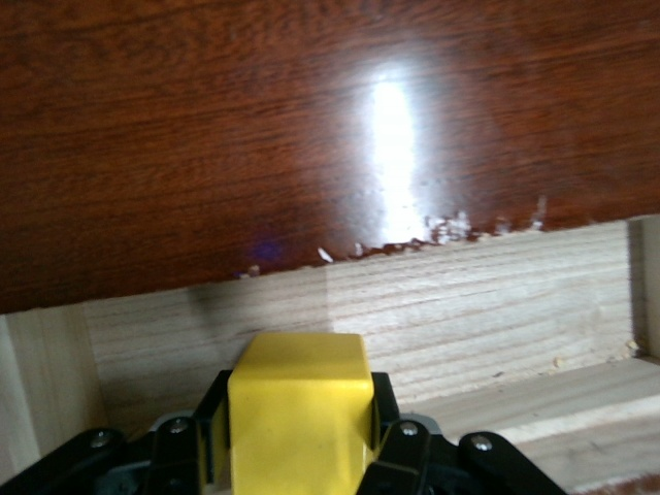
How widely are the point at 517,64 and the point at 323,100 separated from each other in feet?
0.197

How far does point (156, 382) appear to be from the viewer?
7.76 inches

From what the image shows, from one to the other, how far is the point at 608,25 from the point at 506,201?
2.48 inches

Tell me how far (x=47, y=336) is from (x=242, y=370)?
0.300ft

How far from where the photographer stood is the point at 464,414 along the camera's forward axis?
0.199 m

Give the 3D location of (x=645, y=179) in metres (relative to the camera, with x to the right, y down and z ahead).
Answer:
(0.100, -0.022, 0.126)

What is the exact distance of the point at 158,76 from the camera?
10.8cm

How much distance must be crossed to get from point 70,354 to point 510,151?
7.73 inches

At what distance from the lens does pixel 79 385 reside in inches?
7.07

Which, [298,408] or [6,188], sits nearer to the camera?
[6,188]

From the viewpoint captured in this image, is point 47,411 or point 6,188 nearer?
point 6,188

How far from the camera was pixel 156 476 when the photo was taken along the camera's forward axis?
0.089m

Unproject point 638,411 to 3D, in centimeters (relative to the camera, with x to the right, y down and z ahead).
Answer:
(14.8, 7.9, 19.2)

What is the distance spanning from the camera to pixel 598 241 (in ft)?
0.724

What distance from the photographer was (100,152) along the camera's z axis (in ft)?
0.352

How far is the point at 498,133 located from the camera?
12.0cm
